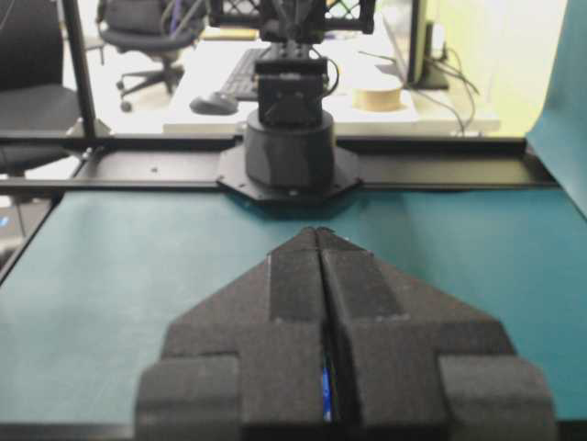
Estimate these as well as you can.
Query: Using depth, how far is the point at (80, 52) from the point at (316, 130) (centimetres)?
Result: Approximately 37.1 cm.
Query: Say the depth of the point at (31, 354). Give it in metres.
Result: Approximately 0.535 m.
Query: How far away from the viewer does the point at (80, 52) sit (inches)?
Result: Approximately 33.4 in.
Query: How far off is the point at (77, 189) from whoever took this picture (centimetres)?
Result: Approximately 81.1 cm.
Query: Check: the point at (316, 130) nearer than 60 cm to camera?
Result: No.
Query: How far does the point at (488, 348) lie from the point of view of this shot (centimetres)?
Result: Approximately 8.2 cm.
